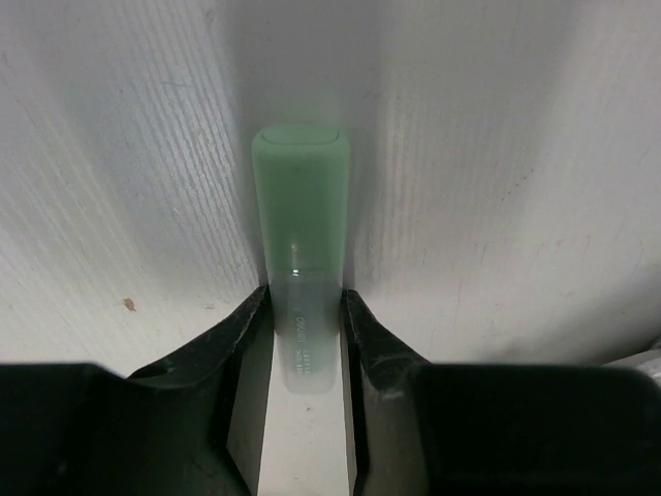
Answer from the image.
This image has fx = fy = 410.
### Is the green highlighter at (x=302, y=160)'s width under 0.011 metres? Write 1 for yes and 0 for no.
0

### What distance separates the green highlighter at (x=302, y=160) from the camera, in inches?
About 4.1 inches.

